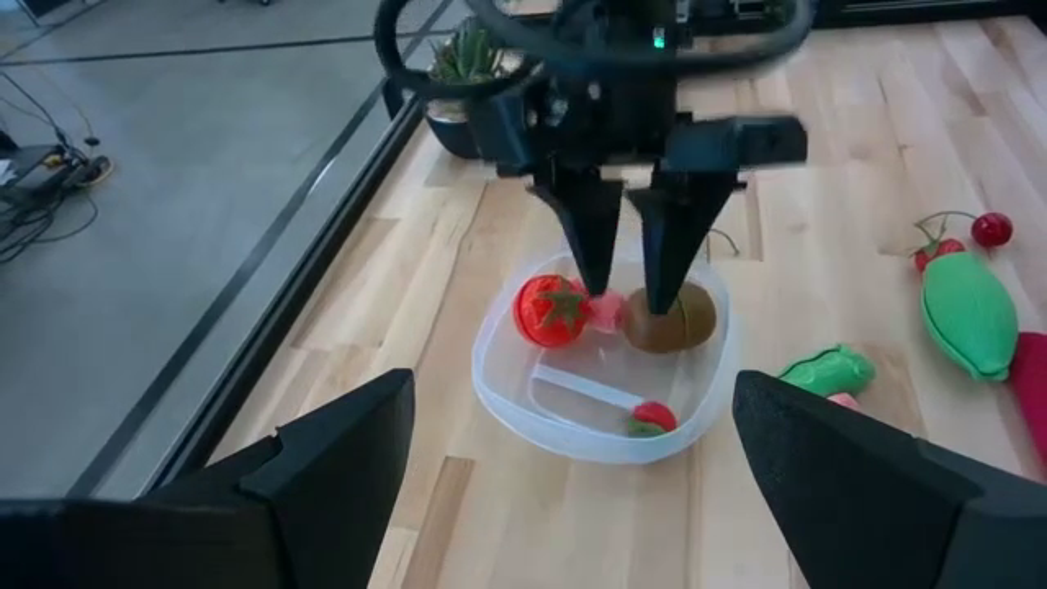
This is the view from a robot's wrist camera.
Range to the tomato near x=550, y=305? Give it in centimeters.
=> Approximately 38.0 cm.
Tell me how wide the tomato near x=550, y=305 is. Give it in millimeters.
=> Approximately 54 mm.
